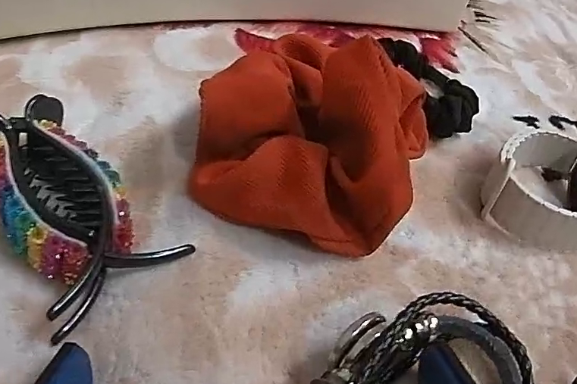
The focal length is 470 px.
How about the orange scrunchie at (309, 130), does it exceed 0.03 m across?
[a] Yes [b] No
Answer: [a]
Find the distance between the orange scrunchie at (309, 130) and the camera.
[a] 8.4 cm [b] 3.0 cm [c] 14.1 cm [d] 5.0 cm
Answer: [c]
